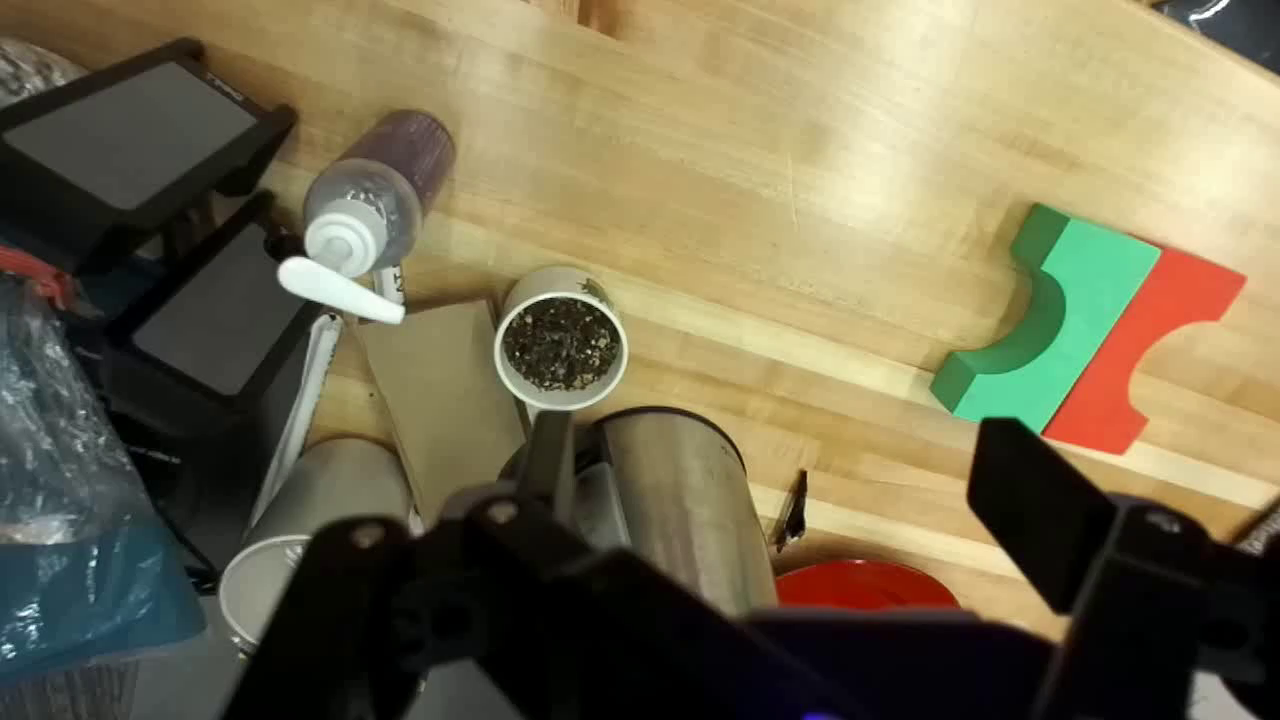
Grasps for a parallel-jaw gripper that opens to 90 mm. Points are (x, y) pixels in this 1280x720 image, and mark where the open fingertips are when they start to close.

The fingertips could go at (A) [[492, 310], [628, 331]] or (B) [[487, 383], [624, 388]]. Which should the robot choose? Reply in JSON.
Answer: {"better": "A", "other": "slips"}

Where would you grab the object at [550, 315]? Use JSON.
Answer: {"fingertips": [[490, 320], [629, 317]]}

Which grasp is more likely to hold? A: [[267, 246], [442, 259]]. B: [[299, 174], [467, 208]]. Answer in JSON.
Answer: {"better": "A", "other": "slips"}

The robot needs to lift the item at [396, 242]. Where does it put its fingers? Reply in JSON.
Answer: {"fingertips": [[292, 190], [442, 298]]}

